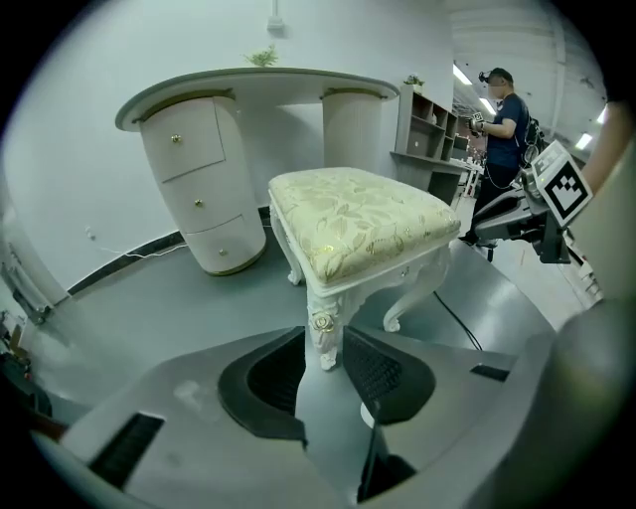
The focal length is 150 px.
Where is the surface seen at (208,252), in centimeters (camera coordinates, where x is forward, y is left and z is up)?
(55.2, 47.1, 0.9)

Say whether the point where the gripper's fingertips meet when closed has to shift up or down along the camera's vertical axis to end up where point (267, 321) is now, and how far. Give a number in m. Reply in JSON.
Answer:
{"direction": "down", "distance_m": 0.190}

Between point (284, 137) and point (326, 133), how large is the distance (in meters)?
0.364

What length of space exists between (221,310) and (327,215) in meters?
0.616

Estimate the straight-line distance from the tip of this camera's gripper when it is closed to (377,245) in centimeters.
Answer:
8.0

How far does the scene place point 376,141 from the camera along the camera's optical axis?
57.0cm

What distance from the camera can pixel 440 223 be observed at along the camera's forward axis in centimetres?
15.7

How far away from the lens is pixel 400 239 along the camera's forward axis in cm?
14.0

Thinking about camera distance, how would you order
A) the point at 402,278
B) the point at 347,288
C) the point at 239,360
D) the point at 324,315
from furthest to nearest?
the point at 402,278, the point at 324,315, the point at 347,288, the point at 239,360

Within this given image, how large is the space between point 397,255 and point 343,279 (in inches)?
2.47

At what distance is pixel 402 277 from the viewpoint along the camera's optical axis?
0.637 ft

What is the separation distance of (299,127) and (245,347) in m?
1.111

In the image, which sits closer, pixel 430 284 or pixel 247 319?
pixel 430 284

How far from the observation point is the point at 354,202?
0.182 meters

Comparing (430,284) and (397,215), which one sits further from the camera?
(430,284)

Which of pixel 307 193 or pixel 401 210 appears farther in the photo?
pixel 307 193

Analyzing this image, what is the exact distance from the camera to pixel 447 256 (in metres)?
0.214

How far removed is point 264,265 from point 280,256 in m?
0.091

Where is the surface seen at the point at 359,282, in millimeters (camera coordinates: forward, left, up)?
(139, -38, -27)

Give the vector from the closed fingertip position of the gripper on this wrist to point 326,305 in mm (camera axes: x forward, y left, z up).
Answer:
(44, 0, -1)

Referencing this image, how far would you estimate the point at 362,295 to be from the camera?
17.8 centimetres

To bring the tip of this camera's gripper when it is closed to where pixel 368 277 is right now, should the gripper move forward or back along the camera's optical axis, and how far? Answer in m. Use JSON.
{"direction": "forward", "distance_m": 0.031}

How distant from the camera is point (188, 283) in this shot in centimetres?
63.0

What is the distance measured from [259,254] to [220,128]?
0.564m

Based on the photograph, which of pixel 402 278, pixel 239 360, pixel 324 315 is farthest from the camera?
pixel 402 278

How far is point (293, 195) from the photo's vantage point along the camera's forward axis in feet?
0.704

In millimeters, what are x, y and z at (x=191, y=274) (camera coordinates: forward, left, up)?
(673, 702, -113)
